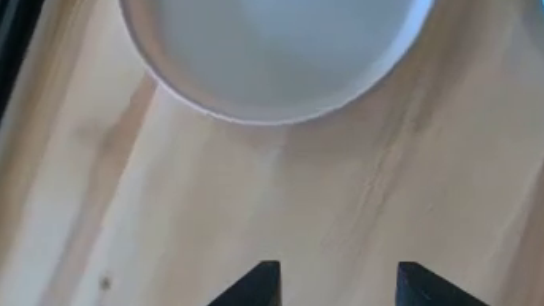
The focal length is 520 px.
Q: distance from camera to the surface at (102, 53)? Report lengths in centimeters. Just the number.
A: 33.8
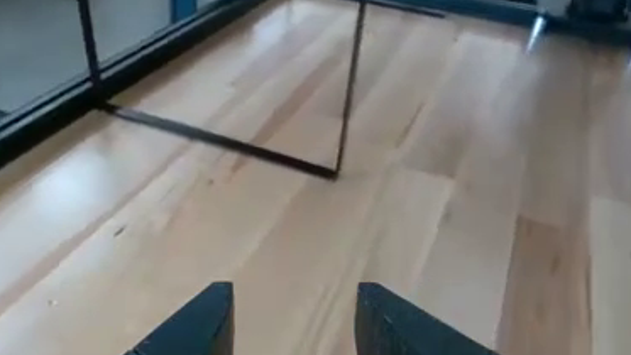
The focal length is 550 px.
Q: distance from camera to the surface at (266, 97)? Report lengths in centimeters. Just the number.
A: 47.7
